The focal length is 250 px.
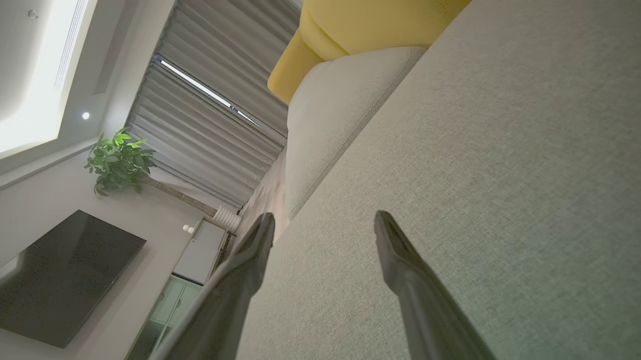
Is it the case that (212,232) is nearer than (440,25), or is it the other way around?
(440,25)

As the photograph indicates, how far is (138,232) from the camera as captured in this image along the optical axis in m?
2.814

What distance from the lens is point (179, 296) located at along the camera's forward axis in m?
2.174

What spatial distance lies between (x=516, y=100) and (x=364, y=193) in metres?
0.159

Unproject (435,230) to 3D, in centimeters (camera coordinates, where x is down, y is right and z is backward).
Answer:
(2.3, 8.7, -18.6)

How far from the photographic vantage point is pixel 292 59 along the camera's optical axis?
250.9 cm

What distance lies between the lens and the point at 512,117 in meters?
0.180

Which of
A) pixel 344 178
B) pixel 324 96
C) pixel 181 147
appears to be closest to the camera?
pixel 344 178

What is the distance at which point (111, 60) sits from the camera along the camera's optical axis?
291.8 centimetres

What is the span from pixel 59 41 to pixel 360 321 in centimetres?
340.8

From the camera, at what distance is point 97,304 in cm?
196.5

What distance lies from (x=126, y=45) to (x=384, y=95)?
398.1 cm

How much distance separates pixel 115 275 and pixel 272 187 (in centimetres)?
174.1

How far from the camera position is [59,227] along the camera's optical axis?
2.207 metres

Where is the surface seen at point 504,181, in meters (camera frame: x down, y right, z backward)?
(-0.012, 0.122, -0.162)

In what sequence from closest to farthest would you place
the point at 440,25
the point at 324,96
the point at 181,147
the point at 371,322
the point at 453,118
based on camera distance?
the point at 371,322 < the point at 453,118 < the point at 440,25 < the point at 324,96 < the point at 181,147

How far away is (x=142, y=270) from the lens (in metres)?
2.520

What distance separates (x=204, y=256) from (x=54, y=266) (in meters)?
1.199

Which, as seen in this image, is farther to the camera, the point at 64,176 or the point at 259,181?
the point at 259,181

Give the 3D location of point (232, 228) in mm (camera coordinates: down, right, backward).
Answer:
(415, -1249, -3497)

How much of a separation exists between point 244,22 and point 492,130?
12.459 feet

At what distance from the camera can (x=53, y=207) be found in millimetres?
2384

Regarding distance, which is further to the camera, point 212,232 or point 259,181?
point 259,181
